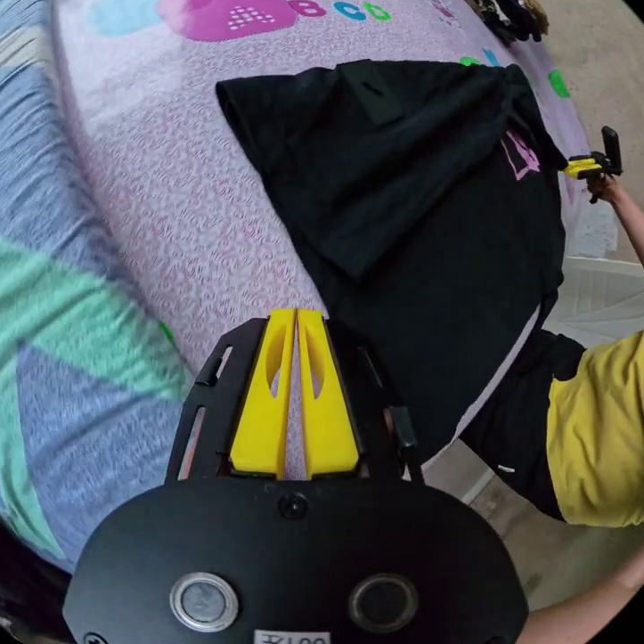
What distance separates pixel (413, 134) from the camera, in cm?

21.9 cm.

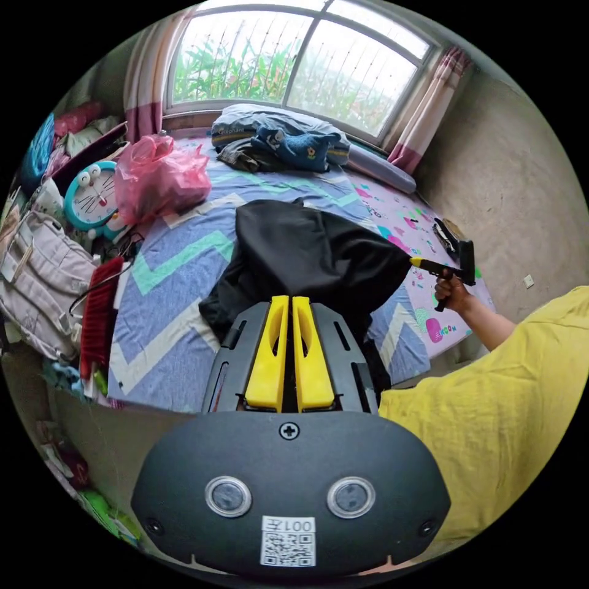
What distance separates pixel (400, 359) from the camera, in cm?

48.4 cm.

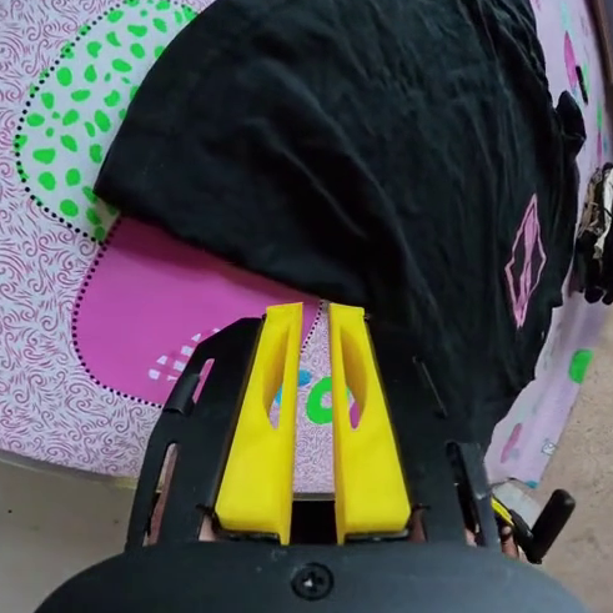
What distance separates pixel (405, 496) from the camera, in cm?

6.4 cm.

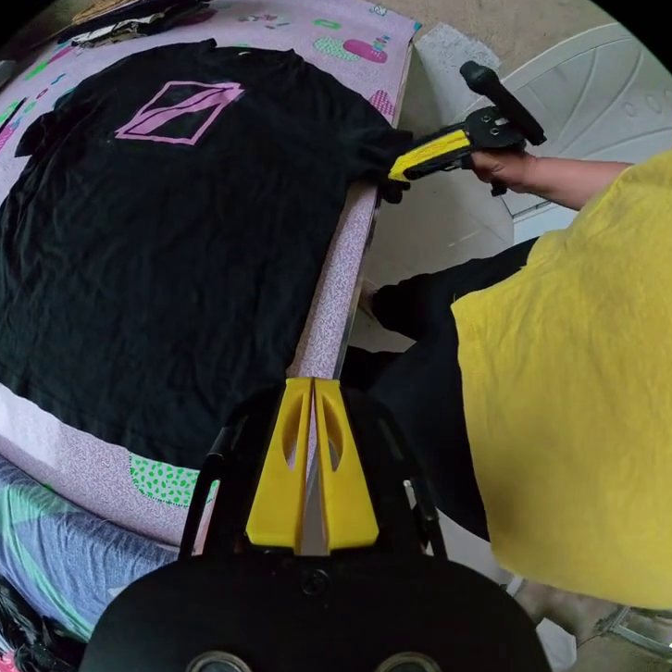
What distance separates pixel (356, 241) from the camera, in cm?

34.1 cm.

